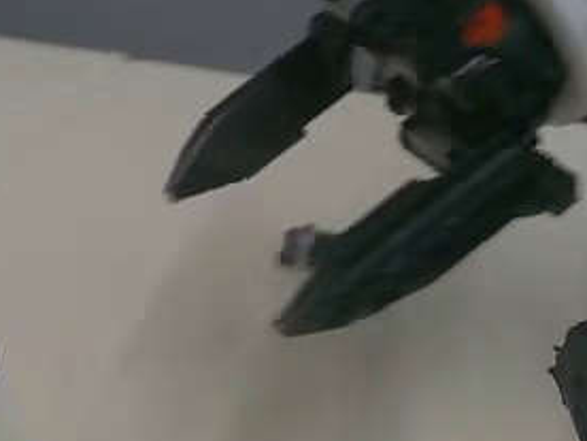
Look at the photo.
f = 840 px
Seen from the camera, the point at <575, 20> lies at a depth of 23 centimeters.
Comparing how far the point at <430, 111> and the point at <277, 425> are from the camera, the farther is the point at <277, 425>.
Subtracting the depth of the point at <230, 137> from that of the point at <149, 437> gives 5 centimeters.
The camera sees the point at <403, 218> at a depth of 22 centimeters.
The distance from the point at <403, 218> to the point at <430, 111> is 4 centimeters.
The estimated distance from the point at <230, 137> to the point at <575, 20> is 10 centimeters.
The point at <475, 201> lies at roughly 23 centimeters from the camera.
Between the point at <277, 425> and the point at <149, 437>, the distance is 5 centimeters.
